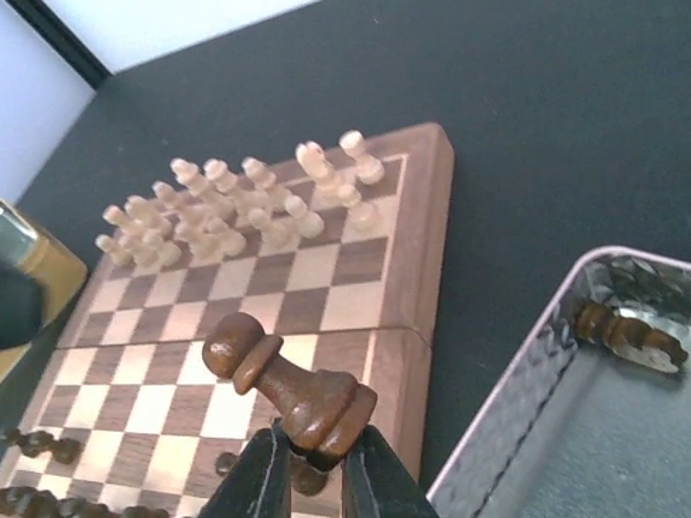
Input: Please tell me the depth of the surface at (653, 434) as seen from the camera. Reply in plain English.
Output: I'd estimate 214 millimeters.
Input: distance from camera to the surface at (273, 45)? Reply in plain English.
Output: The depth is 583 millimeters.
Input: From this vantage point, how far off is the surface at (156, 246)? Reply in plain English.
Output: It's about 379 millimeters away.
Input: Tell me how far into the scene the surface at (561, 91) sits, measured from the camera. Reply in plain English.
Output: That's 342 millimeters.
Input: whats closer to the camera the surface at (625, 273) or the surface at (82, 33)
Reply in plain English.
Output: The surface at (625, 273) is nearer.
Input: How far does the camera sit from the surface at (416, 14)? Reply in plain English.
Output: 477 millimeters.
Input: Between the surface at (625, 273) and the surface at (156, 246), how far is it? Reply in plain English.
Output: Roughly 288 millimeters in a straight line.
